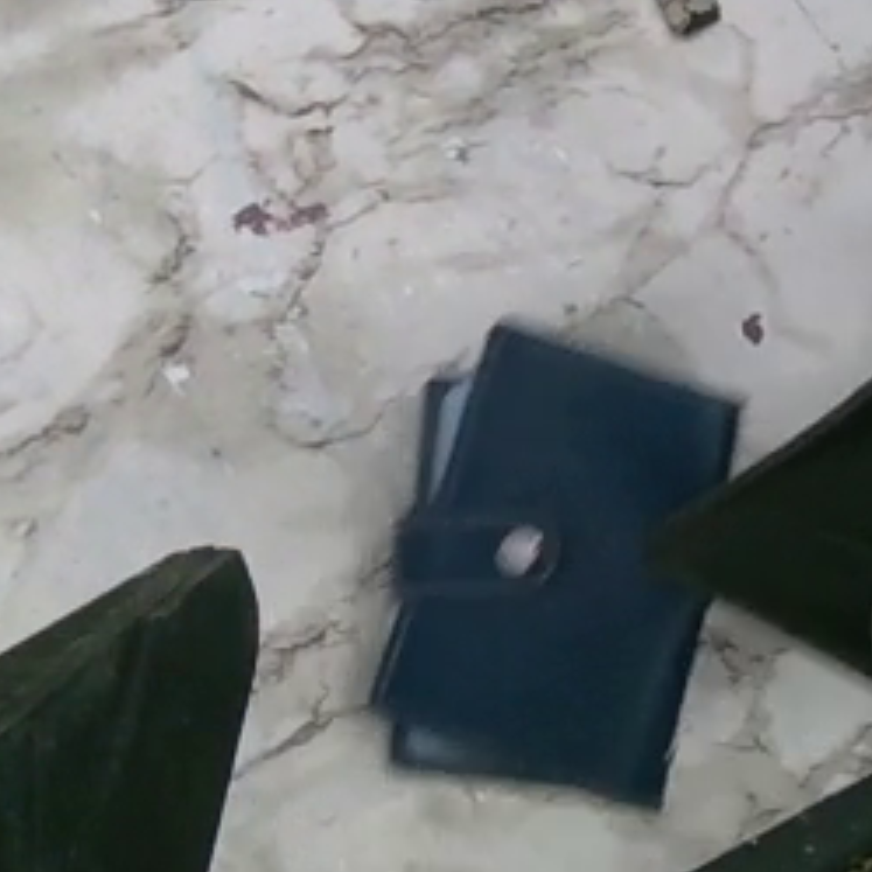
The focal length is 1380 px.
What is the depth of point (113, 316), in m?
0.342
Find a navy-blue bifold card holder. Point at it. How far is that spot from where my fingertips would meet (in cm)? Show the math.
Where the fingertips would meet: pixel (562, 587), depth: about 14.9 cm
Navy-blue bifold card holder: pixel (537, 649), depth: about 33.8 cm
Forward = object depth - fingertip depth = 33.8 - 14.9 = 18.9 cm
Right of the fingertips: about -1.5 cm
Down from the fingertips: about 3.9 cm
Straight-line distance = sqrt(forward^2 + right^2 + down^2) = sqrt(18.9^2 + (-1.5)^2 + 3.9^2) = 19.4 cm
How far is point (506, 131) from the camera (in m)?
0.396
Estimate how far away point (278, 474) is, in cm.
35.4
